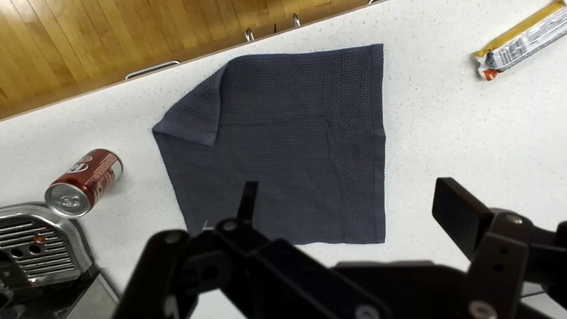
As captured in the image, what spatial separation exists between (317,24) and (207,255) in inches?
15.33

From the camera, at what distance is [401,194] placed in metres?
0.548

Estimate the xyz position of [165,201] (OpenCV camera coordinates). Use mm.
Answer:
(-203, 77, 542)

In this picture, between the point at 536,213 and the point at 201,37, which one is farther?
the point at 201,37

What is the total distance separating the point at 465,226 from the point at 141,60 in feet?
4.480

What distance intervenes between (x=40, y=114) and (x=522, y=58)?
678 millimetres

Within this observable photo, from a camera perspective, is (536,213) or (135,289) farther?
(536,213)

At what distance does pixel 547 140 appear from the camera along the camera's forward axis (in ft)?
1.677

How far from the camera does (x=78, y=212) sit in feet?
1.392

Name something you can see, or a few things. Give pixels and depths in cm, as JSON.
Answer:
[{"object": "dark grey cloth", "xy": [284, 150], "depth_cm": 50.3}]

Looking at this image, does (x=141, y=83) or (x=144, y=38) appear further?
(x=144, y=38)

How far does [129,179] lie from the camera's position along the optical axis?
52.1cm

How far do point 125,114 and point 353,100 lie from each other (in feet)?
1.095

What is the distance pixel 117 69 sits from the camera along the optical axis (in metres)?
1.280

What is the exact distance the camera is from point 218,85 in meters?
0.428

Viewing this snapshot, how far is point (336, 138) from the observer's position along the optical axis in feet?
1.622

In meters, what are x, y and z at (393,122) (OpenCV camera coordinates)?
(0.162, -0.051, 0.492)

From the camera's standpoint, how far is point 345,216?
21.88 inches
